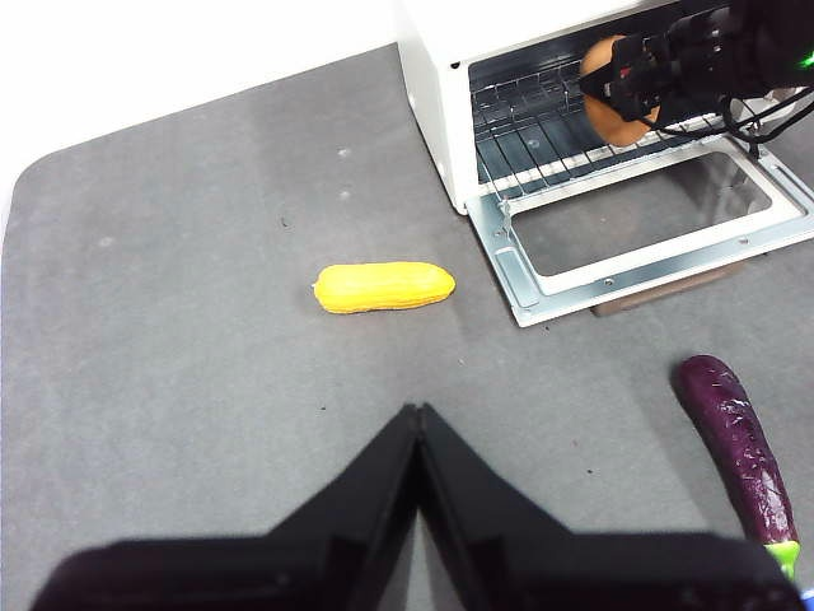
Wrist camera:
Roughly where is the eggplant relative to the camera, in centimetres? Use x right, y down, z forward for the axes and give x, y, z. 22.3, 6.8, 43.5
The camera defines the axes x right, y down, z forward. What's the position of the yellow corn cob relative to it in centimetres? -1.6, -2.0, 54.7
